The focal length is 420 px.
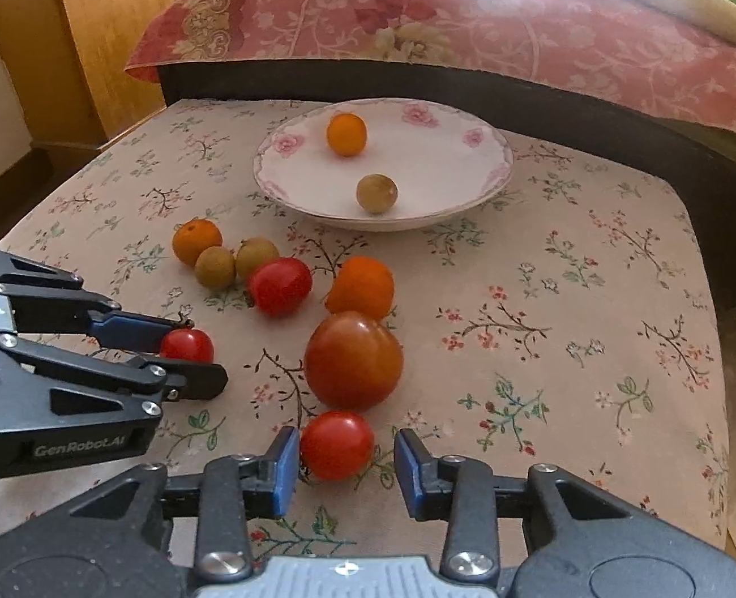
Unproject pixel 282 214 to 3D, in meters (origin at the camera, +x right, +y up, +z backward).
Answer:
(-0.060, 0.061, -0.292)

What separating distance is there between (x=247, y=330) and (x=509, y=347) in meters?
0.138

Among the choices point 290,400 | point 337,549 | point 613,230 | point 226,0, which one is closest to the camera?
point 337,549

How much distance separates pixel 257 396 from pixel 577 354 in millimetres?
164

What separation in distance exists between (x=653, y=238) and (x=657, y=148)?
0.113 meters

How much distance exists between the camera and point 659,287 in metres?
0.227

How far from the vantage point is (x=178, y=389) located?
0.517ft

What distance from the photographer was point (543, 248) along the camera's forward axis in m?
0.254

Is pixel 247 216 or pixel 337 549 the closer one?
pixel 337 549

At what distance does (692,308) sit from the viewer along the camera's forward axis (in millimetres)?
213

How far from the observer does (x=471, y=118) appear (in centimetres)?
31.4

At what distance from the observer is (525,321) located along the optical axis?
216mm

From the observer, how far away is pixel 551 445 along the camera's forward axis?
16.9cm

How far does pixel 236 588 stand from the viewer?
0.154ft

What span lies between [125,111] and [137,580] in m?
0.977

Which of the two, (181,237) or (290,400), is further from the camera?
(181,237)

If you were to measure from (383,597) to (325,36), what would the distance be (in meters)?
0.454

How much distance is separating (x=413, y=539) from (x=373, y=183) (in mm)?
203

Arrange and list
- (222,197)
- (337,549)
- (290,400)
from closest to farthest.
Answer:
(337,549) → (290,400) → (222,197)

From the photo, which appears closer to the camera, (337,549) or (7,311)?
(7,311)

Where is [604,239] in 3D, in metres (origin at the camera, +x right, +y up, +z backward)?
(0.164, 0.045, -0.259)

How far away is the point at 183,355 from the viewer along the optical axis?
18.3cm

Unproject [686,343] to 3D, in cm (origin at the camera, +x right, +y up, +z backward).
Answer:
(19.0, -2.1, -19.7)
